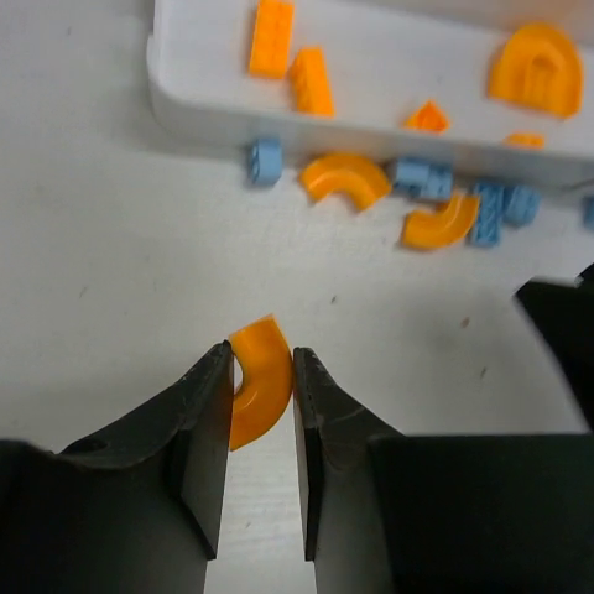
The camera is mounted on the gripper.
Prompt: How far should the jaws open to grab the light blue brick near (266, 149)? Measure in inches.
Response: Something like 0.6 inches.

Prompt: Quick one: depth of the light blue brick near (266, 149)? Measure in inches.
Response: Its depth is about 8.1 inches.

